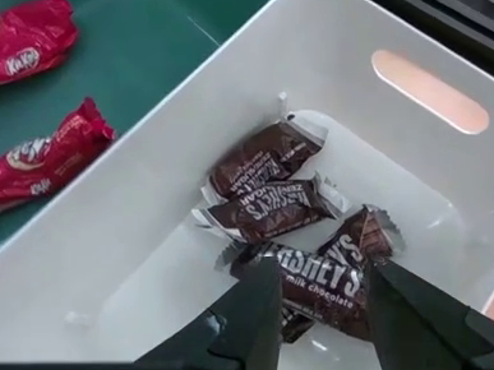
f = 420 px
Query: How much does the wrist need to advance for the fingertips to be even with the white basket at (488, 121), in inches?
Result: 3.2 inches
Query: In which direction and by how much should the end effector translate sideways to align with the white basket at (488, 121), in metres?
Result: Right: 0.070 metres
